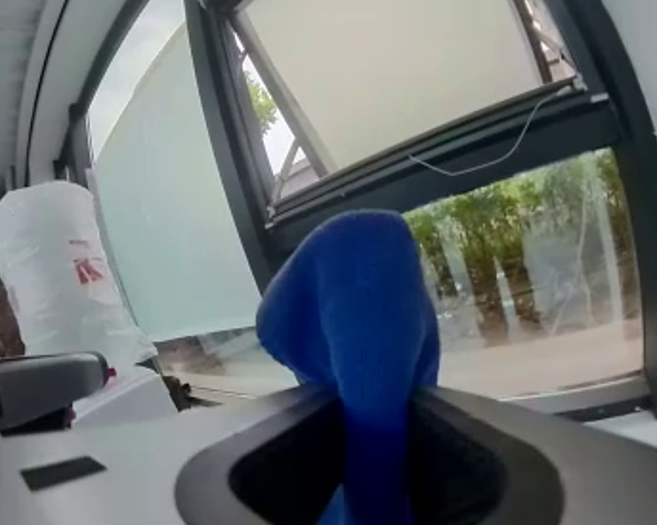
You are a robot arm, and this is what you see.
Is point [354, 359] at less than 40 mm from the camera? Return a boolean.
False
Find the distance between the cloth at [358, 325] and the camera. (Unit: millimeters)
95
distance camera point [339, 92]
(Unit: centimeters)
79.0
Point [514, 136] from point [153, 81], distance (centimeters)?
145.2
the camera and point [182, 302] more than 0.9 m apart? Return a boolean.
True
